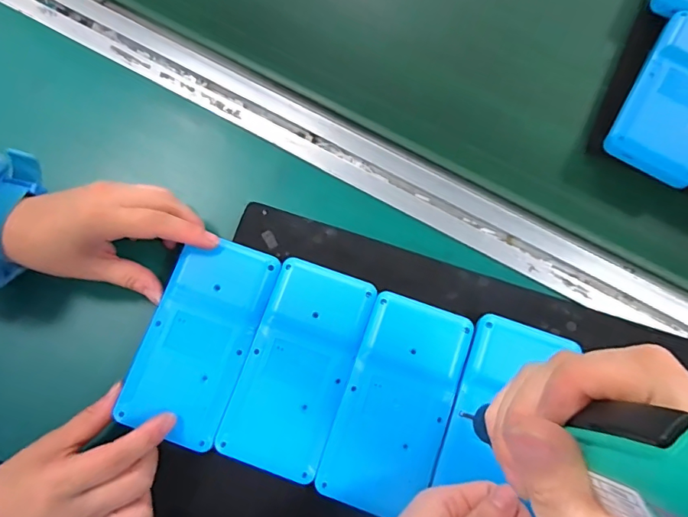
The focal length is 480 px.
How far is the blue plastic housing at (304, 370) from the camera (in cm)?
32.1
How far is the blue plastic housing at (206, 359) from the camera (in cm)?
32.3
